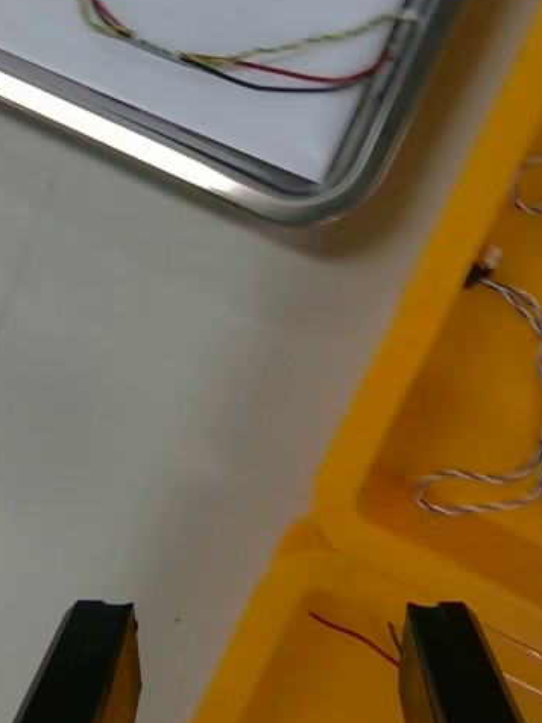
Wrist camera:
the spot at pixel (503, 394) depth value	0.27 m
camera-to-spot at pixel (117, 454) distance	0.30 m
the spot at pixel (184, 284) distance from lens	0.29 m
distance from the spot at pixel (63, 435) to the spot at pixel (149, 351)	0.06 m
